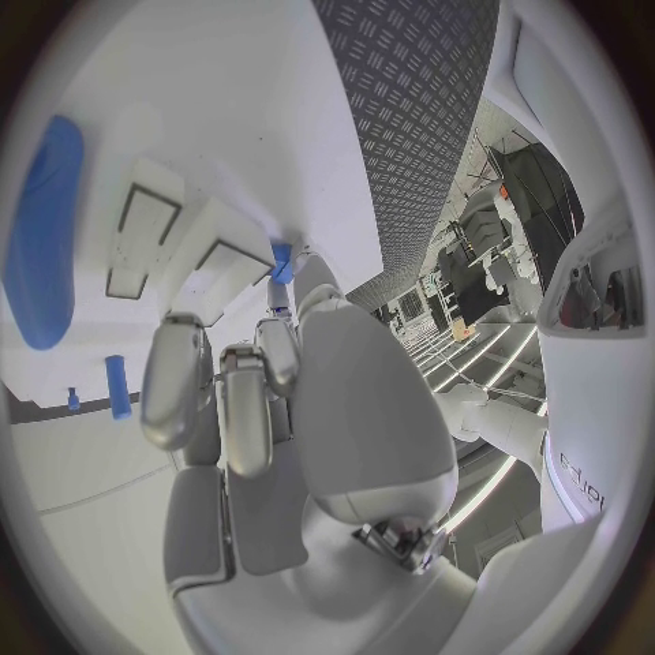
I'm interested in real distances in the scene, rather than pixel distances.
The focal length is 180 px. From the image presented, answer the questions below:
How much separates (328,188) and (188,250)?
0.078m

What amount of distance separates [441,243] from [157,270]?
88.28 inches

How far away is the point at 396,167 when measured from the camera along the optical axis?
0.098 metres

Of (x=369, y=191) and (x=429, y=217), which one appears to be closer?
(x=369, y=191)

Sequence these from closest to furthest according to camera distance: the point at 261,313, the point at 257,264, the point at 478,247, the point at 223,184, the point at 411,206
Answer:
the point at 223,184
the point at 257,264
the point at 411,206
the point at 261,313
the point at 478,247

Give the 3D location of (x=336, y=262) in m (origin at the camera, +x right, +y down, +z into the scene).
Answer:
(0.015, -0.050, 0.175)

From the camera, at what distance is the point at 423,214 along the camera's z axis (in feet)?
0.538

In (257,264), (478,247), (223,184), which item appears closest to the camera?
(223,184)

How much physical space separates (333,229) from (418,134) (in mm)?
79

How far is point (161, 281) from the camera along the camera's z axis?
85 millimetres

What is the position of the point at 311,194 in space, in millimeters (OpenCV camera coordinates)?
(-5, -58, 92)

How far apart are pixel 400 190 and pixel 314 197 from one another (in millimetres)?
74

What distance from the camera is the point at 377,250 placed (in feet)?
0.636

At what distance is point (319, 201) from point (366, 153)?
3.5 cm

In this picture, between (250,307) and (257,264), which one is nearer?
(257,264)

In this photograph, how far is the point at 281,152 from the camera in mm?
64

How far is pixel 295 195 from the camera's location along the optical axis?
0.289 ft

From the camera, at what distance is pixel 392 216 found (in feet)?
0.482

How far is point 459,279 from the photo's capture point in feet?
6.541

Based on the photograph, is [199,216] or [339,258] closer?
[199,216]

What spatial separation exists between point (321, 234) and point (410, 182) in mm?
77

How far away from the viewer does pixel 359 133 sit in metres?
0.071

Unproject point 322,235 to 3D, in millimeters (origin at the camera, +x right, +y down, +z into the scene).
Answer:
(1, -53, 129)
